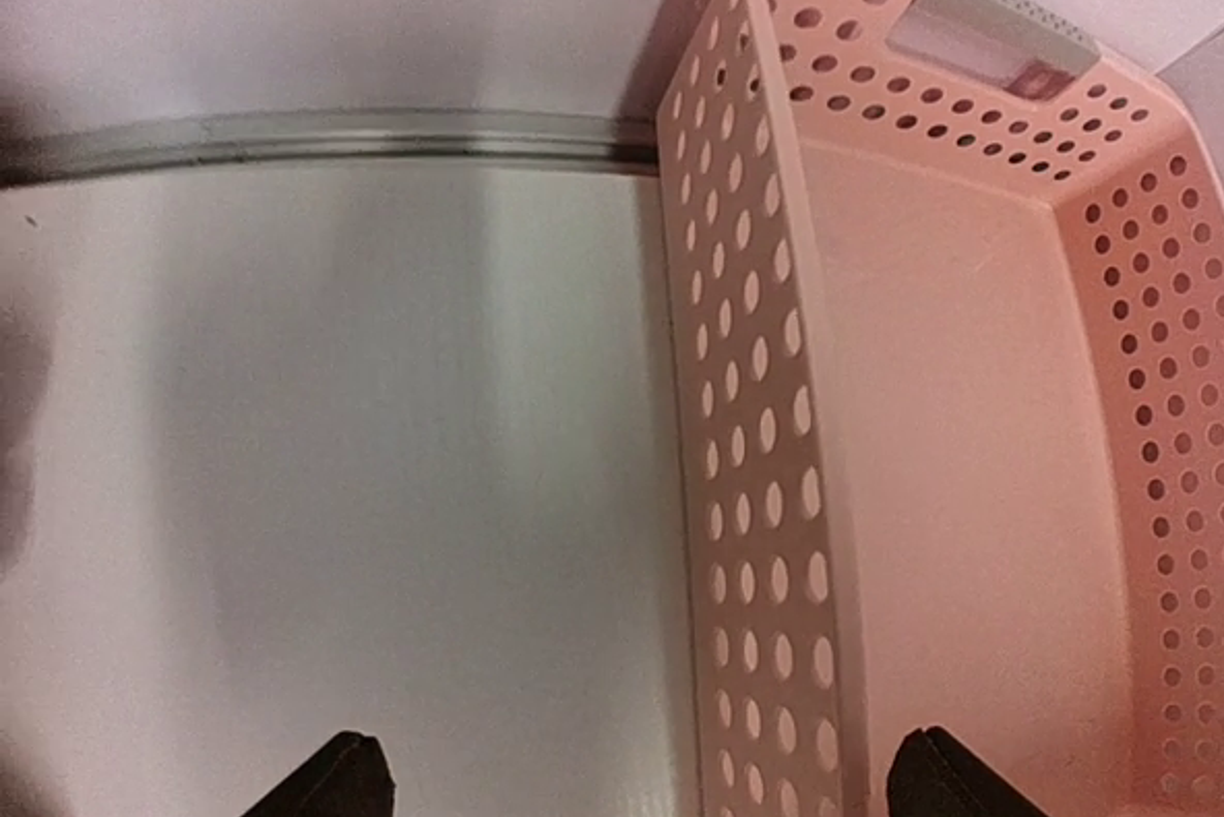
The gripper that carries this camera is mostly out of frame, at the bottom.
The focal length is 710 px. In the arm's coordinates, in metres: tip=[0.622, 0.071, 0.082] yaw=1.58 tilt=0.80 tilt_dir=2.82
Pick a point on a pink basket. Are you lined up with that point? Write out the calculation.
Pink basket: pixel (995, 487)
Where the gripper would land, going straight down: (541, 712)
Error right in the picture ≈ 0.159 m
Error up in the picture ≈ 0.064 m
Picture right, in the arm's axes = (cos(yaw), sin(yaw)) = (cos(1.58), sin(1.58)) = (-0.009, 1.000)
Picture up, in the arm's axes = (-sin(yaw), cos(yaw)) = (-1.000, -0.009)
Move = error right · picture right + error up · picture up = 0.159 · (-0.009, 1.000) + 0.064 · (-1.000, -0.009) = (-0.065, 0.158) m
Goal = tip + move = (0.622, 0.071) + (-0.065, 0.158) = (0.557, 0.229) m
Distance to move = √((-0.065)² + 0.158²) = 0.171 m
Lined up (within 0.02 m)? 0.171 ≥ 0.02, so no
